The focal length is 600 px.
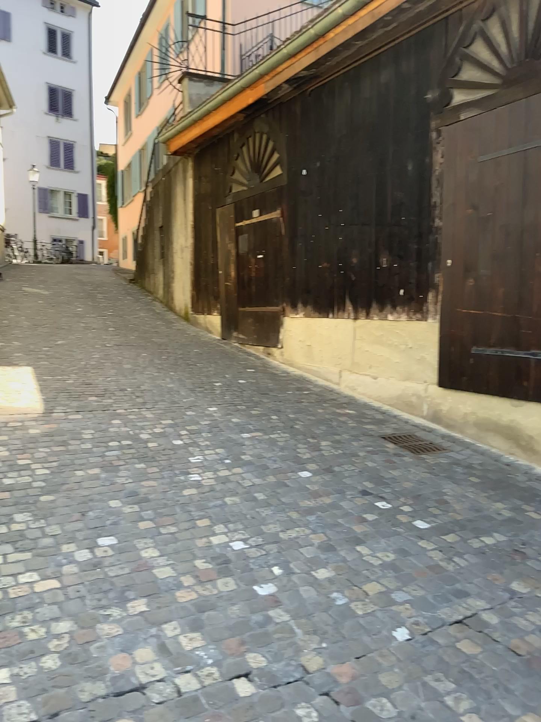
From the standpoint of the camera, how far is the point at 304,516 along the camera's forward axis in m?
3.58

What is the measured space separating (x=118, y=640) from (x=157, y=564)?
0.58m

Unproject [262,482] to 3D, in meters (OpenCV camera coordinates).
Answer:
(-0.06, 0.83, 4.02)

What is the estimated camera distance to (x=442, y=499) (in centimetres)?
397

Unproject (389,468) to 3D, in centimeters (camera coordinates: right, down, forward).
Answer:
(87, 81, 447)

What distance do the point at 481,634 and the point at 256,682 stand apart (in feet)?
3.36

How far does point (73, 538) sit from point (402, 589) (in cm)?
168

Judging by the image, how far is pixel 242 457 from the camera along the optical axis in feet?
14.6

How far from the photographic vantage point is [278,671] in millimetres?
2244

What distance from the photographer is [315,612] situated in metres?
2.63

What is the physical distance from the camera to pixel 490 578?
3.02 metres

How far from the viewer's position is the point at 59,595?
2617mm

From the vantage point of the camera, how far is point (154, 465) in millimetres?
4145

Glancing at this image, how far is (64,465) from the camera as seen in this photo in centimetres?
402

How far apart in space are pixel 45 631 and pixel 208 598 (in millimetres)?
685

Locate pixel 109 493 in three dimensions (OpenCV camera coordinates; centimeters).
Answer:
(-98, 82, 365)

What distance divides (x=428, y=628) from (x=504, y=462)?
2565 mm
